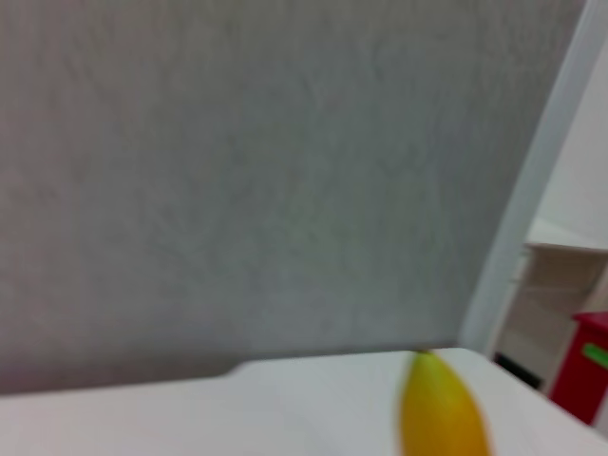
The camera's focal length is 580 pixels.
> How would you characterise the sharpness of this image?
Blurry and soft throughout.
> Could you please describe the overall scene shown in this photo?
A rounded yellow-orange object with a greenish tip stands at the bottom of the view, in front of a white surface. A grey panel with a lighter edge rises behind the surface and fills most of the background. On the right, a red object with a green patch is partly visible.
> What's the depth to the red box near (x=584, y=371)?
1397 mm
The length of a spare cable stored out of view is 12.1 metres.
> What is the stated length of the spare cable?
The spare cable is 12.1 metres long.
